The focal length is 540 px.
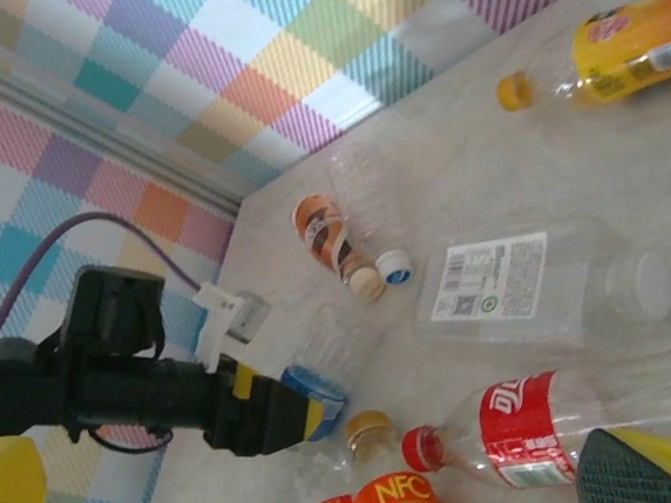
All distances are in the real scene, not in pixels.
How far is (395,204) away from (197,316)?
21.23 inches

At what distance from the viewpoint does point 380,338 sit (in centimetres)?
52.3

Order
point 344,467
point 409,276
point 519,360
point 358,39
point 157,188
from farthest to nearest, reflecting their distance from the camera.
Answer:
point 157,188, point 358,39, point 409,276, point 344,467, point 519,360

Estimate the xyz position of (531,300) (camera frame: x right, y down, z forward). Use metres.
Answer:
(0.121, 0.030, 0.342)

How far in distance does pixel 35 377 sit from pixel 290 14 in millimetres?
465

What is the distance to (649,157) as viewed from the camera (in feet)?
1.242

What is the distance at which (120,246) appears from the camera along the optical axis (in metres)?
0.899

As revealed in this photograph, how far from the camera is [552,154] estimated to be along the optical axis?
1.475ft

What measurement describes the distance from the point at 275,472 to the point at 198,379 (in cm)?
19.3

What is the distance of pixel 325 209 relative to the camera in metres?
0.610

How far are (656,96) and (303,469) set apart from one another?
1.271 feet

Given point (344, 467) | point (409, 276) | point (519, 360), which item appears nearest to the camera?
point (519, 360)

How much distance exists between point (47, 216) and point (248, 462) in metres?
0.519

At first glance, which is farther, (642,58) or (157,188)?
(157,188)

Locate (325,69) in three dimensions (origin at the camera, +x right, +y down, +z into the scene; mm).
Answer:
(-13, -228, 680)

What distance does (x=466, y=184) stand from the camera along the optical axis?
1.699 ft

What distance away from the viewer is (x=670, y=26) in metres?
0.343

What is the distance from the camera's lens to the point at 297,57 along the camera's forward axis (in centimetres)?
66.9

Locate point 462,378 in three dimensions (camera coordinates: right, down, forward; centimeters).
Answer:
(9.8, 9.9, 42.4)

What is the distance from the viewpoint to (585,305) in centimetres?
31.3

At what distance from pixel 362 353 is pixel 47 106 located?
26.68 inches

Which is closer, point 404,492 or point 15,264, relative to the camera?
point 404,492
